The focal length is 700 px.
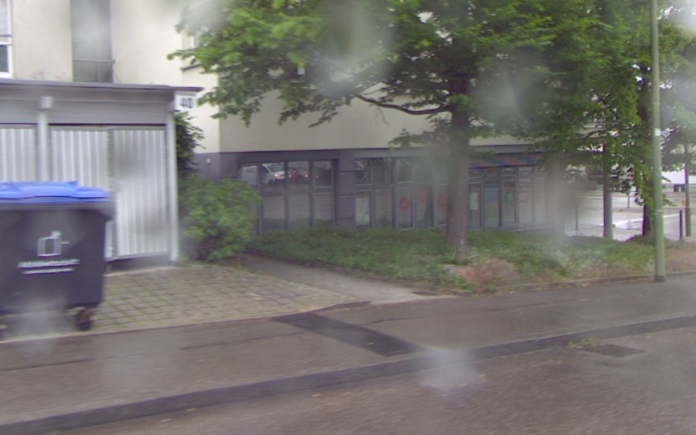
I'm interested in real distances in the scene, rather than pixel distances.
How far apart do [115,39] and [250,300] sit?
11.4 m

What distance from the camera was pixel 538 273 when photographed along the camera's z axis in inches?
413

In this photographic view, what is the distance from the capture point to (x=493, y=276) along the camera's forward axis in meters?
9.91

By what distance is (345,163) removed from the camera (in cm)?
1575

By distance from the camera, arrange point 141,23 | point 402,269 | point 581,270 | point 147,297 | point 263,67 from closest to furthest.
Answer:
1. point 147,297
2. point 402,269
3. point 581,270
4. point 263,67
5. point 141,23

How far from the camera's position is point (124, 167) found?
28.1 feet

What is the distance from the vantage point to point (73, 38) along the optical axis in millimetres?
16314

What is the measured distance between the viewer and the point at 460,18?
362 inches

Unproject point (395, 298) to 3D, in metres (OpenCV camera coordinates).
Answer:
(0.52, 0.90, 8.30)

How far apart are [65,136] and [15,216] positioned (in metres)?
2.68

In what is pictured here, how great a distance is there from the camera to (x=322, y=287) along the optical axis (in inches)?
330

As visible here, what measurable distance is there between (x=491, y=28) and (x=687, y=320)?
12.9 feet

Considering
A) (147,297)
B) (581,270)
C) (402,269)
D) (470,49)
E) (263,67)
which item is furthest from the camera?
(263,67)

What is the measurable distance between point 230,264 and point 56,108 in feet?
9.79

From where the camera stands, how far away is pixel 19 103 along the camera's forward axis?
25.0 feet

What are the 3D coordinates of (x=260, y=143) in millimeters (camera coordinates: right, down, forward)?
(-1802, -1444, 14163)

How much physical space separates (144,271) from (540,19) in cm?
683

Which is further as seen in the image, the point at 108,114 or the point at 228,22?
the point at 228,22

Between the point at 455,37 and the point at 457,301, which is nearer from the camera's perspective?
the point at 457,301

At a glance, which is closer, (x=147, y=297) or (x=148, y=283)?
(x=147, y=297)

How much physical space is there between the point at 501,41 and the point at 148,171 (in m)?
4.79

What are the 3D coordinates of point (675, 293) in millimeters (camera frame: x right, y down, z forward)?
(4166, 924, 9950)

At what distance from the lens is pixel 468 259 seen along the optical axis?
32.1 feet
